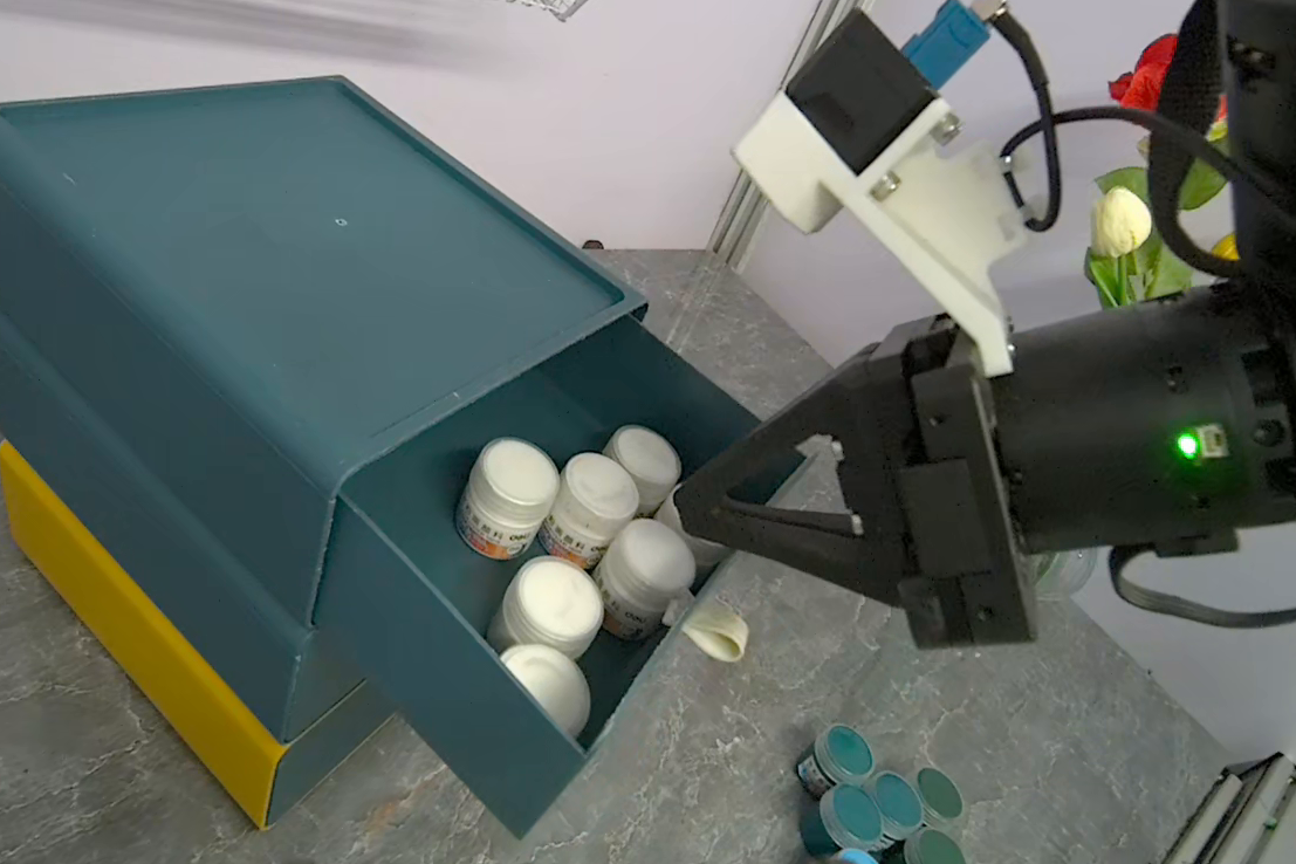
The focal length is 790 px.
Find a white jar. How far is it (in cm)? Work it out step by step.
Position in the image: (548, 614)
Edge pixels: (504, 593), (595, 634)
Apparent span = √((595 − 504)² + (634 − 593)²) = 100 px
Real span ≈ 3.5 cm
Depth = focal length × real span / apparent span = 790 × 3.5 / 100 = 27.6 cm
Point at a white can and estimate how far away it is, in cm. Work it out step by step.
Position in the image: (509, 481)
Edge pixels: (481, 553), (531, 444)
Apparent span = √((531 − 481)² + (553 − 444)²) = 120 px
Real span ≈ 4.5 cm
Depth = focal length × real span / apparent span = 790 × 4.5 / 120 = 29.6 cm
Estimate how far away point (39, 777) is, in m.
0.346
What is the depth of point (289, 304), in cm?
26.1
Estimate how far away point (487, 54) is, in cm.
69.3
